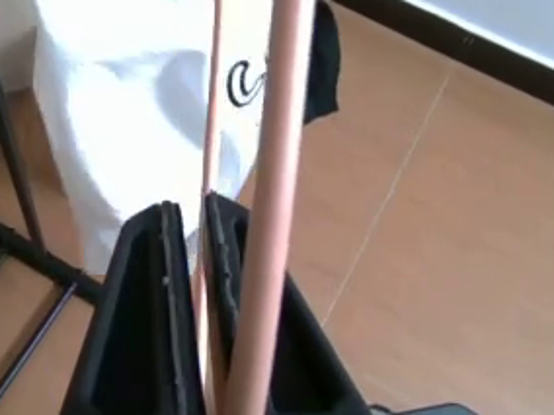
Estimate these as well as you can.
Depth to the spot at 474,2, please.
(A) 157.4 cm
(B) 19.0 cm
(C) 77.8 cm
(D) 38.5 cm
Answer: A
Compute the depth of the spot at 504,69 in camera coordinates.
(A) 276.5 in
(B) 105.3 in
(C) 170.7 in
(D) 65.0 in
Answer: D
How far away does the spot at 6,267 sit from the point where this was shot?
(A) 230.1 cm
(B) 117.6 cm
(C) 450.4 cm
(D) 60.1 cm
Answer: B
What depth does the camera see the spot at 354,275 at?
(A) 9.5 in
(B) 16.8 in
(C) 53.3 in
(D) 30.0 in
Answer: C
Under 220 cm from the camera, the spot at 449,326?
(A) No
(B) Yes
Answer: B
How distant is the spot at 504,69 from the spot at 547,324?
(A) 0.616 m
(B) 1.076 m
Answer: A
